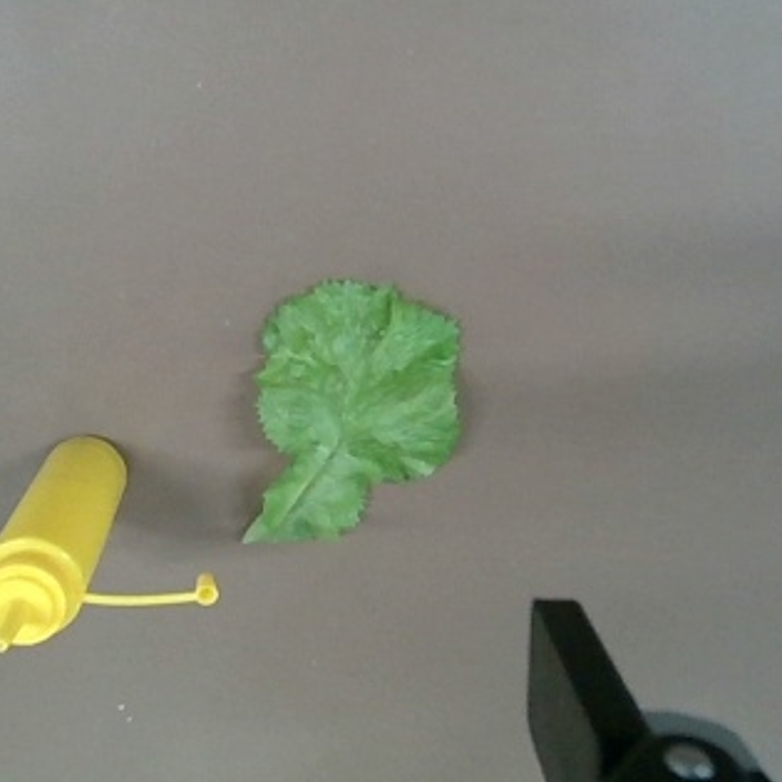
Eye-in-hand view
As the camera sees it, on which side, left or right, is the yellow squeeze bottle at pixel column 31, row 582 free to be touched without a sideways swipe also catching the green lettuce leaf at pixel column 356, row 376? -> Left
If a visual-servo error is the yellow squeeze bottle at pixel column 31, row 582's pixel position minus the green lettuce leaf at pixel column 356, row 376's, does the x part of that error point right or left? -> Left
